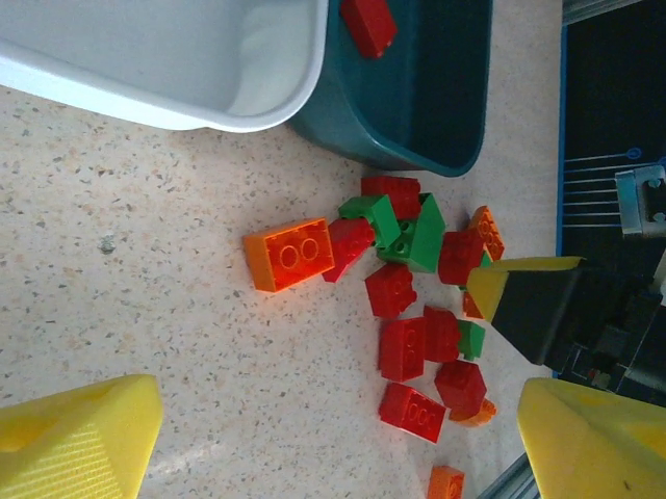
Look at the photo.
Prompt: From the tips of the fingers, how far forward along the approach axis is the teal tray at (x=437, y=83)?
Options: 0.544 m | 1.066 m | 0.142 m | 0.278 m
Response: 0.278 m

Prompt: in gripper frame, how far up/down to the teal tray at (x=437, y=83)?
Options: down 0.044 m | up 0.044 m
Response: up 0.044 m

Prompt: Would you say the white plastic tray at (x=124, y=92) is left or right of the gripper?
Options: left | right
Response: left

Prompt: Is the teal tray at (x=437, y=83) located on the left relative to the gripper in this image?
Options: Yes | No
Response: No

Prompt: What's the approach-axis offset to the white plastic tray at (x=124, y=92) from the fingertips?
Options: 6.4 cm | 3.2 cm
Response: 6.4 cm

